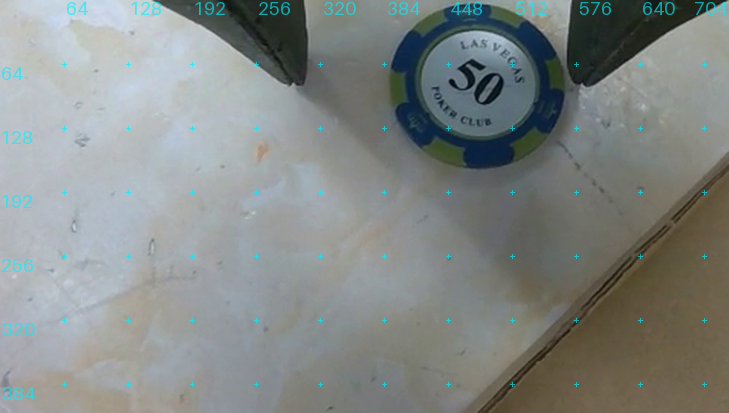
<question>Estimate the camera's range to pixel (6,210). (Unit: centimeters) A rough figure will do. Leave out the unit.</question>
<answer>15</answer>
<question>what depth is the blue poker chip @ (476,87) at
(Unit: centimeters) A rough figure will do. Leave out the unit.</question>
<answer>15</answer>
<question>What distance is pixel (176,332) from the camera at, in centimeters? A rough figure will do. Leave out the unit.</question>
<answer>14</answer>
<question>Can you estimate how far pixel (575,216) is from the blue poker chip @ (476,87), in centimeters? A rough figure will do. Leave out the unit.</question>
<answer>4</answer>
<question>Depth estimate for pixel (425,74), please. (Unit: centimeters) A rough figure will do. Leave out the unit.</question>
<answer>15</answer>
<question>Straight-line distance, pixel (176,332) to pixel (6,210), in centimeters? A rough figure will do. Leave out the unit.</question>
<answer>5</answer>
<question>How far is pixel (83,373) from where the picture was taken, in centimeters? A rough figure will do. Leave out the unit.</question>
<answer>14</answer>
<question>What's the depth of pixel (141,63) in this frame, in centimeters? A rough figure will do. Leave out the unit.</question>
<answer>16</answer>
